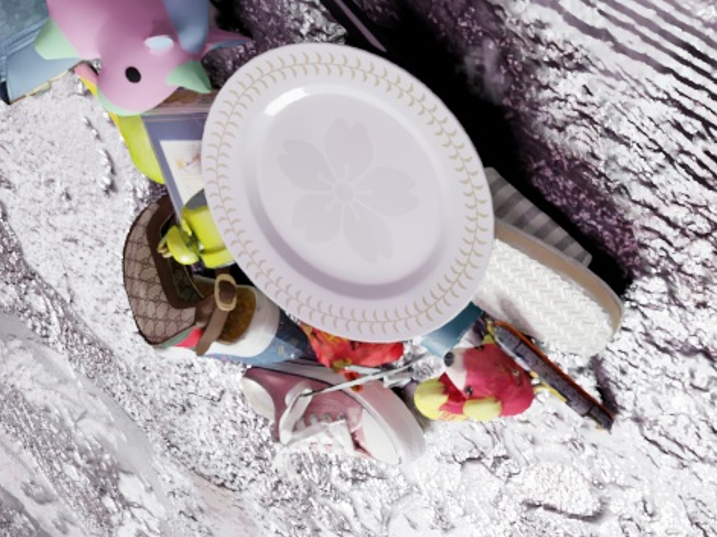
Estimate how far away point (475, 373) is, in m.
1.09
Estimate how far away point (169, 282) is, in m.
1.32
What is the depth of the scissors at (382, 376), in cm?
120.8
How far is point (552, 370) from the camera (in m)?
1.06
